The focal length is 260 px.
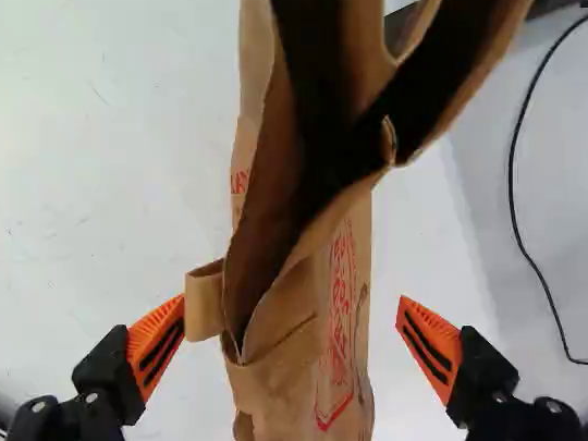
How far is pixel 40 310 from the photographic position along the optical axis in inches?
14.25

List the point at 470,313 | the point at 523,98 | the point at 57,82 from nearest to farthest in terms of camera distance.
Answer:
the point at 57,82 < the point at 523,98 < the point at 470,313

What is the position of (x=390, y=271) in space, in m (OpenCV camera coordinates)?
(0.153, 0.082, 0.407)

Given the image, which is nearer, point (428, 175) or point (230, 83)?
point (230, 83)

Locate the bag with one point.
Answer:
(310, 383)

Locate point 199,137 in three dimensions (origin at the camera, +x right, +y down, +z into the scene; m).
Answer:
(-0.122, -0.106, 0.349)

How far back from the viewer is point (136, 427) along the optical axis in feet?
1.336

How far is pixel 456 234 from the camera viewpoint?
408 mm

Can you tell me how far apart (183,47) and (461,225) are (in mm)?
456

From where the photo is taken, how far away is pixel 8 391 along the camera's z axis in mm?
375

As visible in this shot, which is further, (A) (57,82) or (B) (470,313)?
(B) (470,313)

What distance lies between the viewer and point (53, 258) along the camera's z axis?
1.159ft

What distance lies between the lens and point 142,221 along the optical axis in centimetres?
35.7

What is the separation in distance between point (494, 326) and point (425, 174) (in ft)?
1.014

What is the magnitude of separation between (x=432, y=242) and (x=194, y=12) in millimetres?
444

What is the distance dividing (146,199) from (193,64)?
0.180 m

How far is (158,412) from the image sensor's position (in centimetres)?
40.6

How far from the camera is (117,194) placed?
1.145 ft
